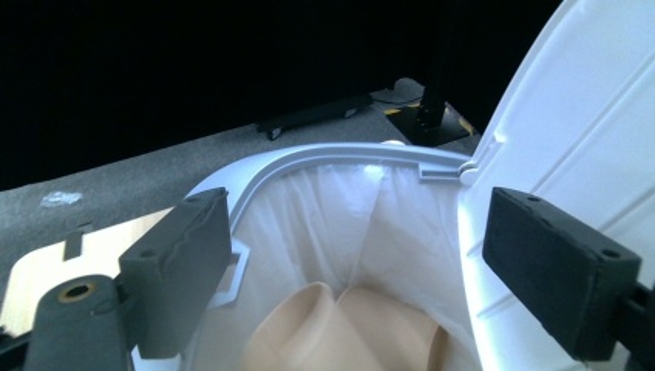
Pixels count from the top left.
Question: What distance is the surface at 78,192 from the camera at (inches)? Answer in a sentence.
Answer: The surface at 78,192 has a depth from the camera of 57.0 inches.

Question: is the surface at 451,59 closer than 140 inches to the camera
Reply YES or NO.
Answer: YES

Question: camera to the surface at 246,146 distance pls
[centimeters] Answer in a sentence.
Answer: The z-distance from the camera to the surface at 246,146 is 163.9 centimeters.

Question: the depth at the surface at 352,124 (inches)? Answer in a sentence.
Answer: The depth of the surface at 352,124 is 65.7 inches.

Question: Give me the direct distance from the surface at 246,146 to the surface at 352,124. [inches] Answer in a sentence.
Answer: The 3D distance between the surface at 246,146 and the surface at 352,124 comes to 21.0 inches.

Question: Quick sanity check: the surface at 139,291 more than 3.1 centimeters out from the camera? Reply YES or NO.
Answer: YES

